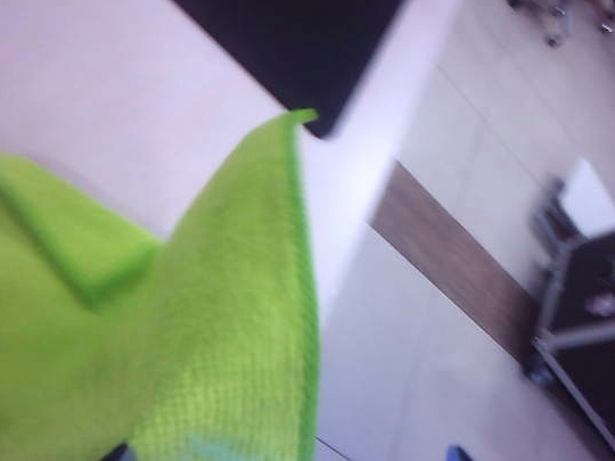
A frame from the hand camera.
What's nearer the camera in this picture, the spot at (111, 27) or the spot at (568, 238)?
the spot at (111, 27)
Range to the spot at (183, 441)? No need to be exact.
approx. 116 mm
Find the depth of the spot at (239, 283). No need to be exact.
approx. 132 mm
